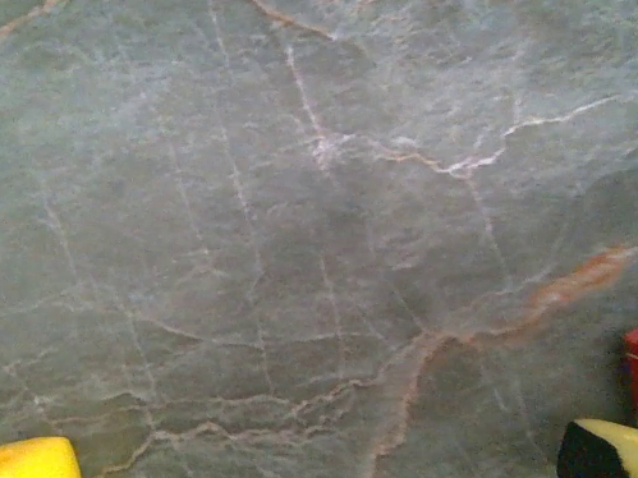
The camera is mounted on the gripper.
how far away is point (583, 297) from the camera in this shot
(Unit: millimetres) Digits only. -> 97
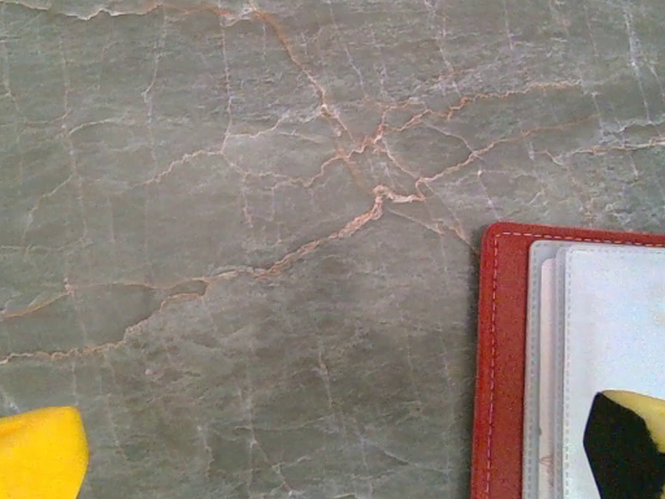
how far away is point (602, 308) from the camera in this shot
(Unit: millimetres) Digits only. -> 138
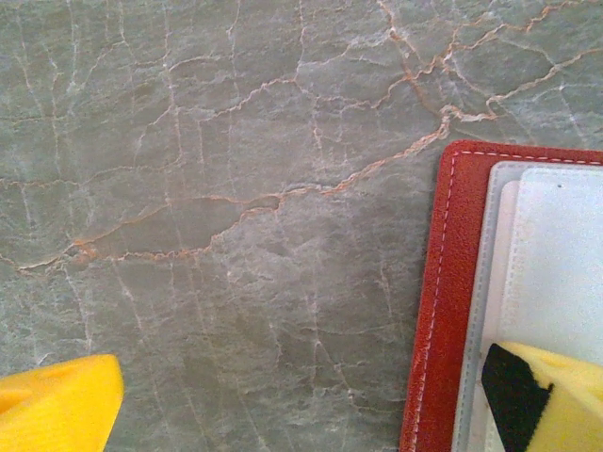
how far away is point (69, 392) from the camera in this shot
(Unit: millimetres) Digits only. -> 74
